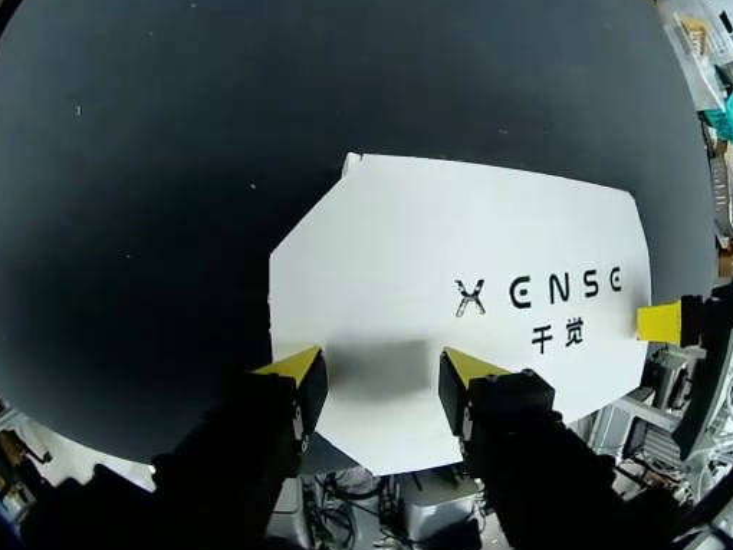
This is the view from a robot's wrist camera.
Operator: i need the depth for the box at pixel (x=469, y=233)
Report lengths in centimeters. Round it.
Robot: 13 cm.
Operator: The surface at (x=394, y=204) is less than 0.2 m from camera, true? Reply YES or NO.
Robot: YES.
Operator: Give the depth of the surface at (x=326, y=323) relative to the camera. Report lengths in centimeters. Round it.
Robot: 12 cm.
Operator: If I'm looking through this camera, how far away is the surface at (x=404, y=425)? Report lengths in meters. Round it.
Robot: 0.13 m.
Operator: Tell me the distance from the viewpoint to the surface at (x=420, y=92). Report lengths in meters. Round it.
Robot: 0.16 m.
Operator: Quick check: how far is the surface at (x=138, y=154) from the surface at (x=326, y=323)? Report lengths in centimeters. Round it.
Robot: 15 cm.
